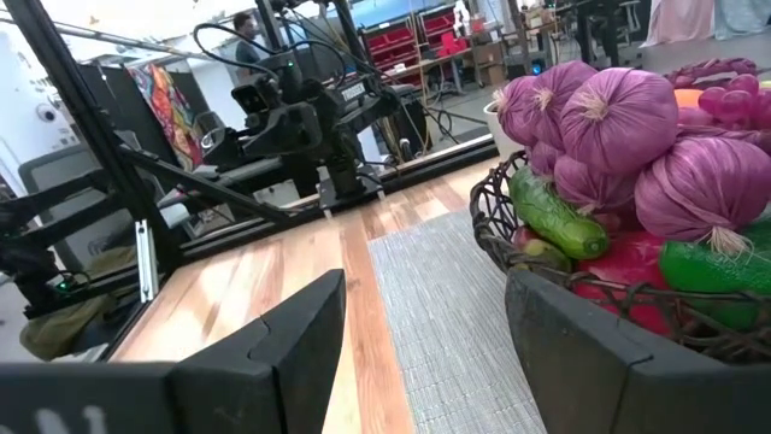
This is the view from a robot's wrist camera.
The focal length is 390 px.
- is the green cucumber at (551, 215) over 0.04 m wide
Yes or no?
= no
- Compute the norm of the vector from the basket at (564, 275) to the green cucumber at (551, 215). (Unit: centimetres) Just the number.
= 6.1
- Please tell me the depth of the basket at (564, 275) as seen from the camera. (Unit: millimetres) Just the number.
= 217
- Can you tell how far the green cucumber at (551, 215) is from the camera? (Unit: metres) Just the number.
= 0.265
